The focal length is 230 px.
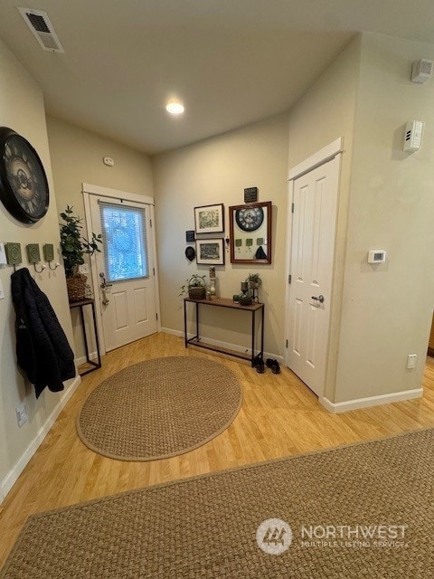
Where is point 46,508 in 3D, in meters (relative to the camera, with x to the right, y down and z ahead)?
(-0.93, 1.19, 1.28)

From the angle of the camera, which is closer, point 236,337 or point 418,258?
point 418,258

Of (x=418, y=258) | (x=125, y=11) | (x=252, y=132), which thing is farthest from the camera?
(x=252, y=132)

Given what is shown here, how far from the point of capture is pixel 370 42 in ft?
5.12

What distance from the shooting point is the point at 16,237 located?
5.20ft

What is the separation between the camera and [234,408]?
2.07 meters

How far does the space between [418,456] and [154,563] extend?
169 centimetres

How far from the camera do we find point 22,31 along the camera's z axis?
1.49m

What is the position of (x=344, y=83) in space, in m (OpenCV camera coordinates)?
(0.92, -1.48, 1.69)

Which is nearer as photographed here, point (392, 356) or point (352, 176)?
point (352, 176)

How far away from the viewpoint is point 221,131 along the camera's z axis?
9.27 ft

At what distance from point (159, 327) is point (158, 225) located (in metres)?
1.68

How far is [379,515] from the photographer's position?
47.5 inches

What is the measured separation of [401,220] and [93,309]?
3.21 m

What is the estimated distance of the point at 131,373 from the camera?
2658 mm

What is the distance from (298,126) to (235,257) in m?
1.47

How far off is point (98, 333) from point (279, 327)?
2234 millimetres

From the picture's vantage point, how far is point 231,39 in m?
1.57

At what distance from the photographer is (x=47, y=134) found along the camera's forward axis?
2.28m

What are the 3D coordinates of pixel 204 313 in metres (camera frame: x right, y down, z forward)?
(-0.18, 0.35, 3.42)

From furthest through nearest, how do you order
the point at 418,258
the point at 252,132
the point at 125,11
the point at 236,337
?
1. the point at 236,337
2. the point at 252,132
3. the point at 418,258
4. the point at 125,11

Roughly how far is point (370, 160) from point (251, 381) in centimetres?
219

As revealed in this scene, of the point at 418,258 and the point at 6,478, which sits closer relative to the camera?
the point at 6,478
